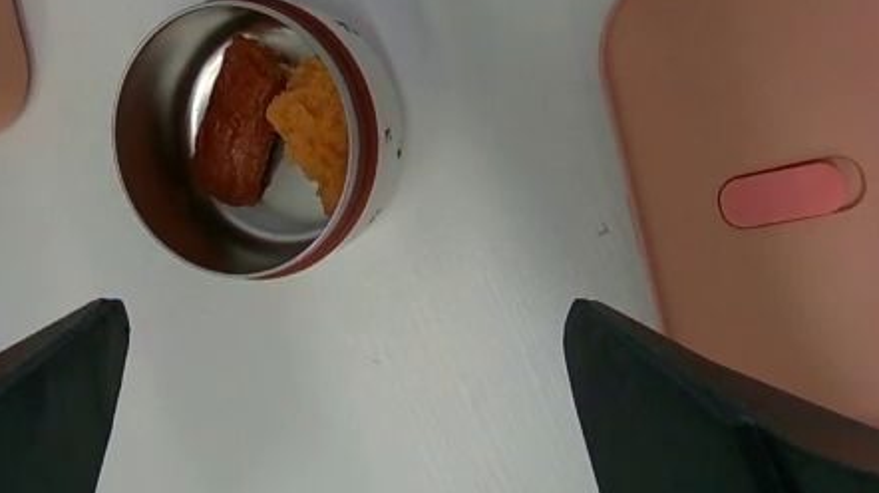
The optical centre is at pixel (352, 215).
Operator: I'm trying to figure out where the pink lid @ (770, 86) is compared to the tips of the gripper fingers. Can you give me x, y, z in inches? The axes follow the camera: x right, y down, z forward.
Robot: (5.9, -2.6, 4.9)
